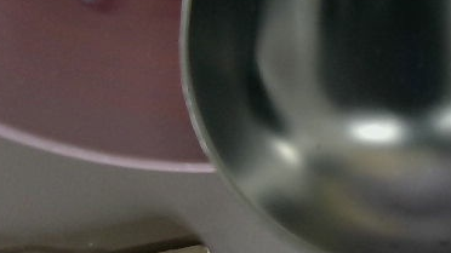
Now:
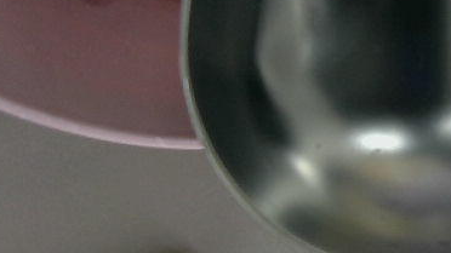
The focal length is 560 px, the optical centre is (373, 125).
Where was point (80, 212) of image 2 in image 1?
[69, 174]
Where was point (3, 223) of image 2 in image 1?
out of view
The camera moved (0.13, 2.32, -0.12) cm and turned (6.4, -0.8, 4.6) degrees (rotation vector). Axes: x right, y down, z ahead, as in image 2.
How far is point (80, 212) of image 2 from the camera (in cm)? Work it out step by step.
Same point in image 1: (69, 174)
Lens distortion: small
With the camera's turn undone = (69, 174) rotated by (-6.4, 0.8, -4.6) degrees = (81, 262)
Parallax in y = 262 - 212 = 50 px
Pixels from centre = 262 - 125 = 137 px
Depth = (focal length * move down - pixels from centre * move ahead) / parallax = (560 * 2.32 - 137 * (-0.12)) / 50 = (1299.2 - (-16.44)) / 50 = 1315.64 / 50 = 26.3 cm
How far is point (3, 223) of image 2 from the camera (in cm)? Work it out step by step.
Same point in image 1: out of view, so can't triangulate
Depth by eye ≈ 26.5 cm
